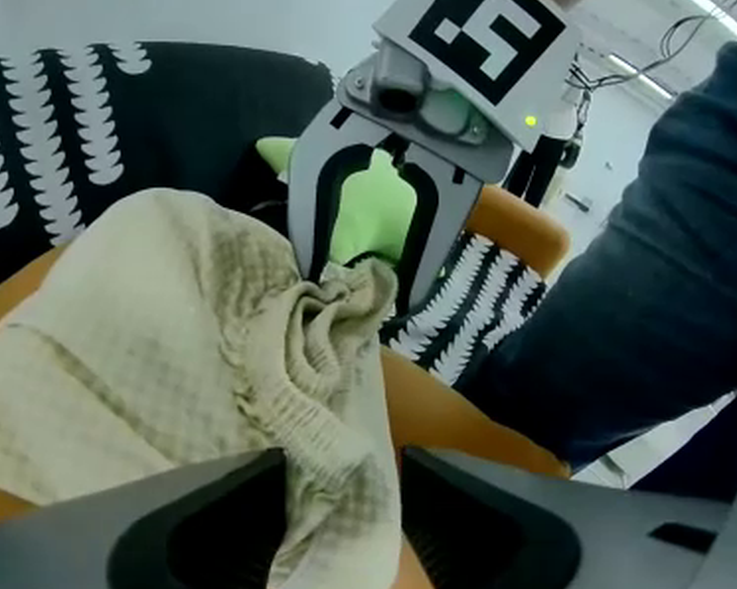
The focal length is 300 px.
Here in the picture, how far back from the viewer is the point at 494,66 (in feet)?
0.37

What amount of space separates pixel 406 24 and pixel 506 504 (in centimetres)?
17.8

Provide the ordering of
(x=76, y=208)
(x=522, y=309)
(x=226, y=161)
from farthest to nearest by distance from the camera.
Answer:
(x=522, y=309), (x=226, y=161), (x=76, y=208)

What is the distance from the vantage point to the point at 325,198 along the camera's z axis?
0.17 metres

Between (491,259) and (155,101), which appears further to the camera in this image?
(491,259)

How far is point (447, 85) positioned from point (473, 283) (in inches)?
17.79

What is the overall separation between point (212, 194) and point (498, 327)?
1.640ft

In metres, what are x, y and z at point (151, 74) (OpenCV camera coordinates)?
(-0.261, -0.277, 0.262)

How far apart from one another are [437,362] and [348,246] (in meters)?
0.20

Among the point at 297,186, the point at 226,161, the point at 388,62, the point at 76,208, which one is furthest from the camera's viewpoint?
the point at 226,161

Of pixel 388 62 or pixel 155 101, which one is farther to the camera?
pixel 155 101

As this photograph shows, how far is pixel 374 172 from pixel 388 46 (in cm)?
35.3

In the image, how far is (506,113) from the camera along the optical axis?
0.12m

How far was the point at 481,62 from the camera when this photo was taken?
114 mm

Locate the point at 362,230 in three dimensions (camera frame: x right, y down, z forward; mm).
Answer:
(-8, -94, 428)

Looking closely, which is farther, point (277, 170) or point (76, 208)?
point (277, 170)

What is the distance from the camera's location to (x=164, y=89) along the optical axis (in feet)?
0.94

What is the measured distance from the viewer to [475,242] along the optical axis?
634 mm

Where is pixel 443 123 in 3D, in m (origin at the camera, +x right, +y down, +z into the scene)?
(0.041, -0.091, 0.146)

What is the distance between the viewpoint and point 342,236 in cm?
40.9

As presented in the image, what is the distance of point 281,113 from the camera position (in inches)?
18.46

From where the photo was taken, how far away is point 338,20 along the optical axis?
0.56 meters

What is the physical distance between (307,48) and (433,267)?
65.4 centimetres
